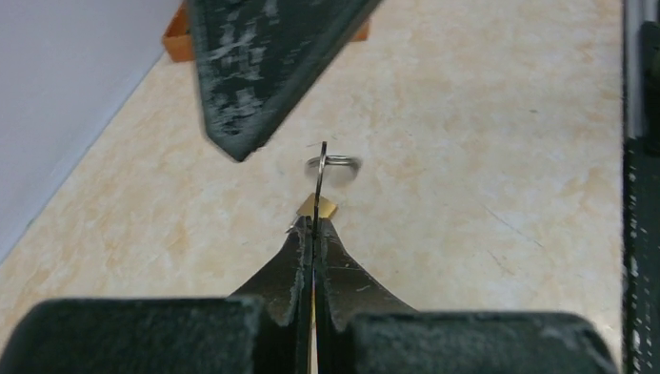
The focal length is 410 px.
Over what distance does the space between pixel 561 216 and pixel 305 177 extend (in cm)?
27.5

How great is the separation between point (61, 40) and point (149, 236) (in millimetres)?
345

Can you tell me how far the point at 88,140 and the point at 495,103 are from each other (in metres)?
0.611

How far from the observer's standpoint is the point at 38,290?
1.647 feet

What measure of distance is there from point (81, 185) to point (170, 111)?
0.172 metres

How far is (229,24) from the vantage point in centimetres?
8.5

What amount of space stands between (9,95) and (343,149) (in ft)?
1.540

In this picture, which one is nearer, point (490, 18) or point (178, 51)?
point (490, 18)

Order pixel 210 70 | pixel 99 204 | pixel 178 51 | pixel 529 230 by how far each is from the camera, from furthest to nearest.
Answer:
pixel 178 51 > pixel 99 204 > pixel 529 230 > pixel 210 70

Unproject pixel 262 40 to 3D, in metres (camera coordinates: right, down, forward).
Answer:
(-0.014, -0.031, 0.084)

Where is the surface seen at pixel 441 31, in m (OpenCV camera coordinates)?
(0.160, -0.224, 0.593)

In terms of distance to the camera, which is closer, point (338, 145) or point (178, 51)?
point (338, 145)

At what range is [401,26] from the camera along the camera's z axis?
624 mm

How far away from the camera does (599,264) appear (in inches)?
14.69

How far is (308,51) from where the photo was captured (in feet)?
0.273

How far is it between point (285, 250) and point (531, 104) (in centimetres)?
46.3

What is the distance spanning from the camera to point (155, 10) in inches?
29.14

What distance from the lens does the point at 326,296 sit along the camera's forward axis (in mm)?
80

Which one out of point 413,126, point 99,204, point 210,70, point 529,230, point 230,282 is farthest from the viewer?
point 99,204

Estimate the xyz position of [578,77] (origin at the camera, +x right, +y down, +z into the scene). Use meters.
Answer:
(0.293, -0.129, 0.490)

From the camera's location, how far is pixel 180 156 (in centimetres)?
57.5

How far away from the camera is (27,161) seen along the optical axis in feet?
1.914

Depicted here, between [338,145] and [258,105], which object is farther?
[338,145]
